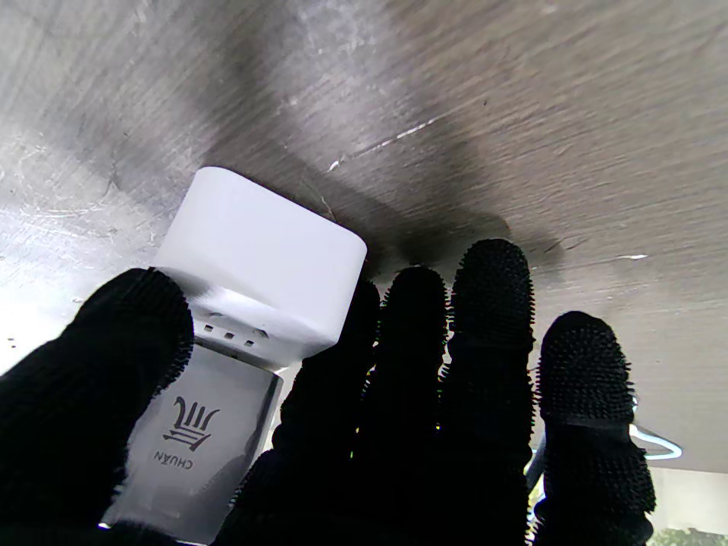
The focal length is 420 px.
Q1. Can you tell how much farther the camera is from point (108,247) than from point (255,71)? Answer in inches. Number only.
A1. 3.3

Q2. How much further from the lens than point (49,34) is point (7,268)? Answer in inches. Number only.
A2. 5.2

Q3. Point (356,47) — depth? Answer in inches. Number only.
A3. 2.5

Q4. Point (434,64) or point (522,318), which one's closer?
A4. point (434,64)

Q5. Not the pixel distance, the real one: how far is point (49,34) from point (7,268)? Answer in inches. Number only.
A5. 7.2

